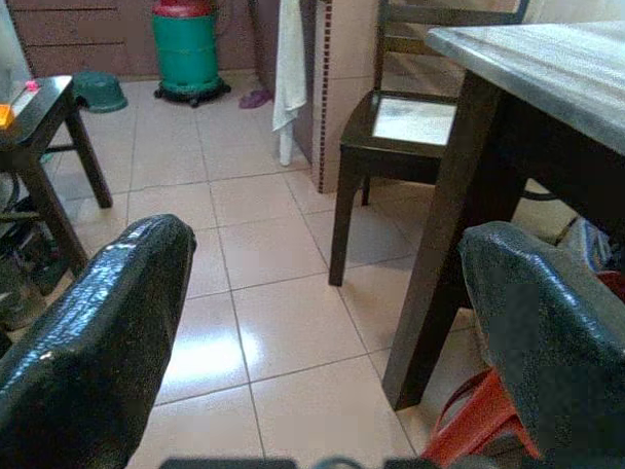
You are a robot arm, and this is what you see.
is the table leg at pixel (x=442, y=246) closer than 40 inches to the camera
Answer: Yes.
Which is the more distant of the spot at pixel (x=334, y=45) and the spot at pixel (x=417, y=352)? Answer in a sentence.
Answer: That's the spot at pixel (x=334, y=45).
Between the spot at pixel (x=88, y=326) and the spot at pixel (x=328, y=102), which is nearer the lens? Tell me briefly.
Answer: The spot at pixel (x=88, y=326), I think.
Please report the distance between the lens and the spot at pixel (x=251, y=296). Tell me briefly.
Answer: Maybe 43.4 inches.
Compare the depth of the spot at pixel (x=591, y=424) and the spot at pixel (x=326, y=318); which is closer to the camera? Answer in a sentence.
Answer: It's the spot at pixel (x=591, y=424).
